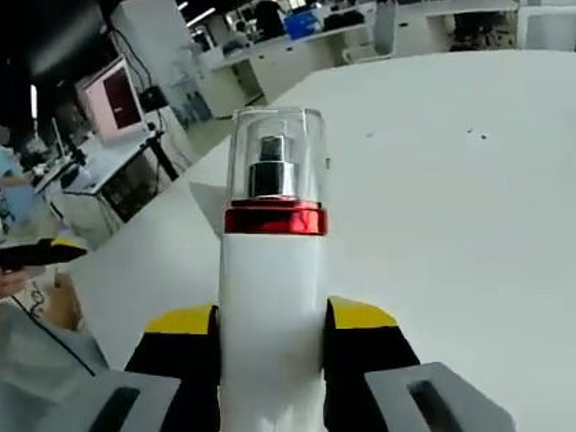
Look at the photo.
How long would a straight line from the white pump bottle at (274, 299) to the spot at pixel (320, 363) be, in cm?
=> 3.1
How long would a straight line from the spot at pixel (206, 244) to the spot at pixel (158, 40) be, in cm?
=> 469.4
How long would a straight line from the spot at pixel (290, 7) to the spot at pixel (312, 230) be, in cm?
=> 630.3
How long would a straight line from the spot at pixel (84, 180) to the spot at pixel (470, 36) be, in cm?
=> 361.0
